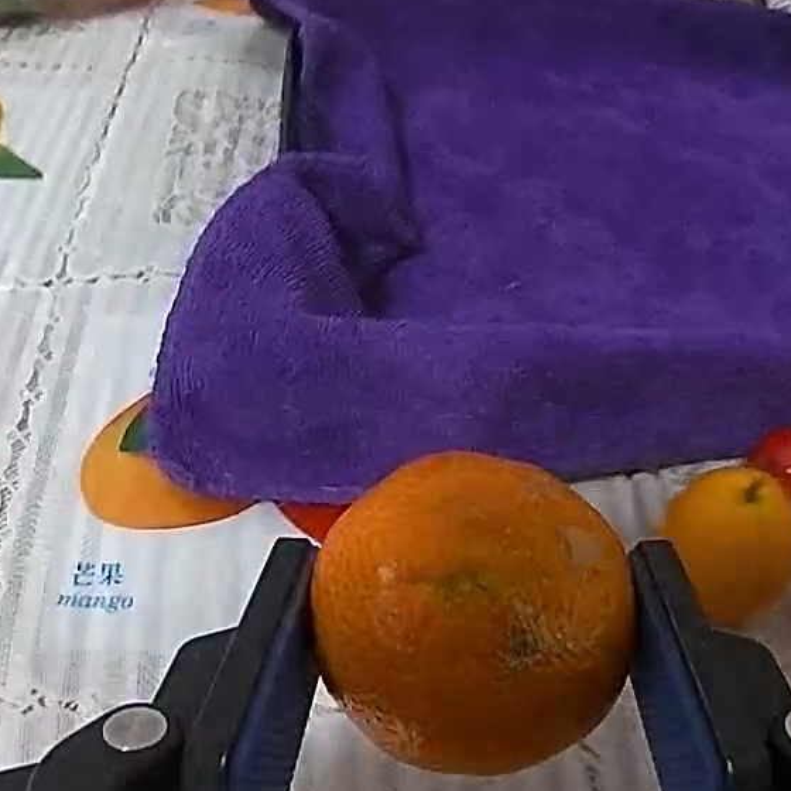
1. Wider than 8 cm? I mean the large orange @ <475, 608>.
no
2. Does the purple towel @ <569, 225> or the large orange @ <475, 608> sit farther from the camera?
purple towel
